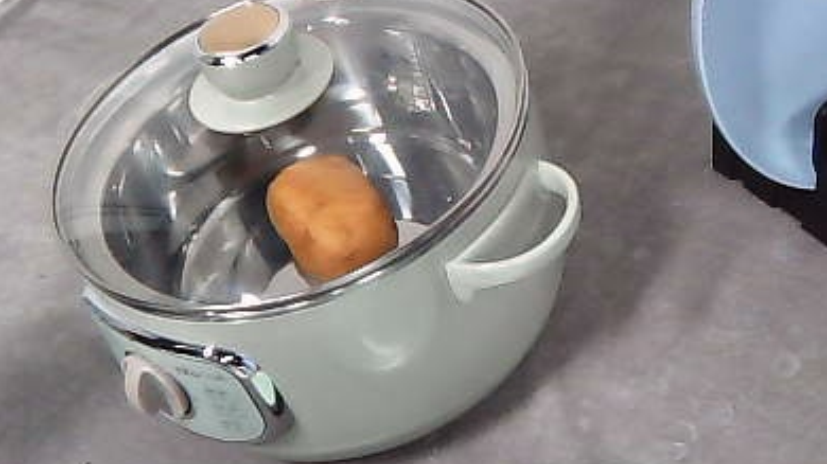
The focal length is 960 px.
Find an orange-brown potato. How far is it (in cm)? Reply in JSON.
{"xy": [327, 210], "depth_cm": 48.1}
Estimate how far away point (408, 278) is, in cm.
40.1
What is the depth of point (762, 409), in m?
0.468
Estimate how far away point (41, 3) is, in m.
0.903
